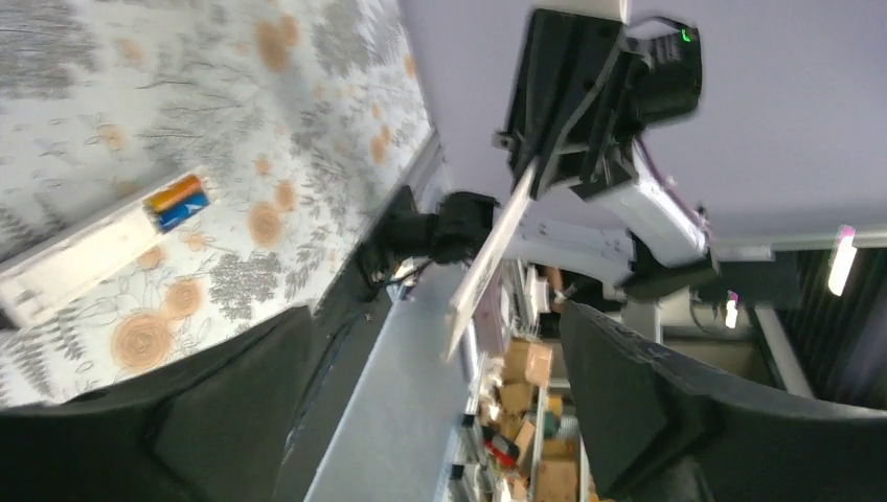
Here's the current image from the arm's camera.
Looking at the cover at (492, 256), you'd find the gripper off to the left in this shot.
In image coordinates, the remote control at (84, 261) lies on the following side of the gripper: left.
